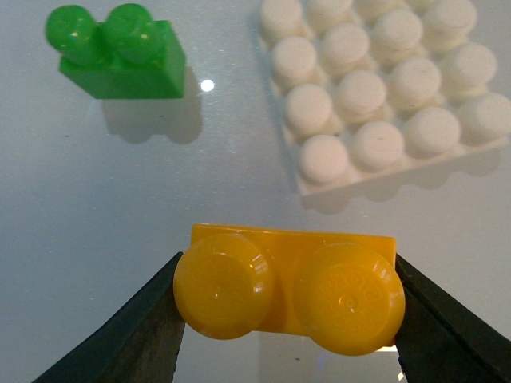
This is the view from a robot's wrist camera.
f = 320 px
The yellow block at 291,291 measures 3 cm across.
From one end to the other, the yellow block at 291,291 is roughly 6 cm.
The distance between the lens and the yellow block at 291,291 is 9 cm.
The range from the camera to the green two-stud brick at 120,52 is 16 cm.
